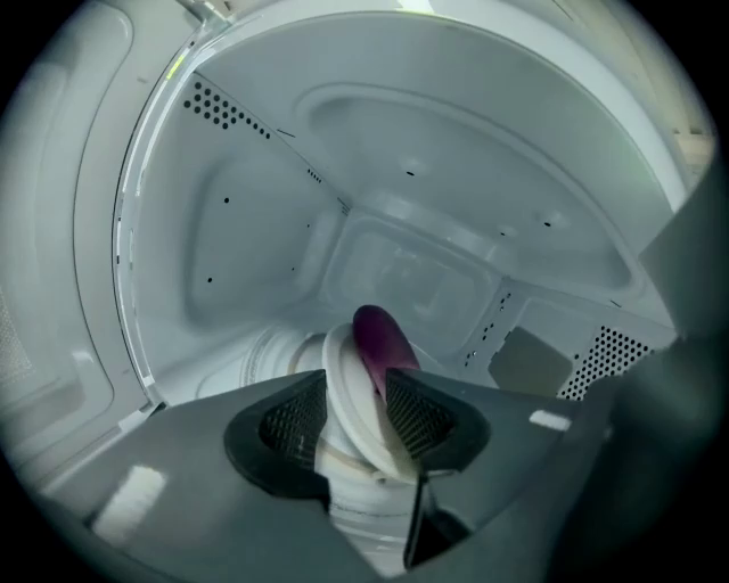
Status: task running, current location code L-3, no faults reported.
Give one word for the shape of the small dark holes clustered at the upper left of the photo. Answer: round
From the camera, how far is the surface at (204, 260), in cm? Use a full sentence. Answer: From the lens, the surface at (204, 260) is about 9.0 centimeters away.
Verify: the microwave seen at (262, 228) has smaller depth from the camera than the surface at (408, 284). Answer: Yep.
Find the depth of the surface at (488, 267). (in cm) Use a full sentence. Answer: The surface at (488, 267) is at a depth of 22.8 centimeters.
At what distance from the camera does the surface at (256, 285) appear, in cm? Use a full sentence. Answer: Seen from the camera, the surface at (256, 285) lies at a depth of 16.1 centimeters.
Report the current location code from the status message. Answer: Location code L-3
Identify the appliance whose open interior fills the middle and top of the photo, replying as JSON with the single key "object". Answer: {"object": "microwave"}
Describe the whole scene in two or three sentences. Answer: A gripper with dark, textured fingertips reaches into the open, pale interior of a microwave. Between the fingers are a white, rounded-edged item and a purple one. The walls have small dark holes in several places, and the view is rounded off by dark corners.
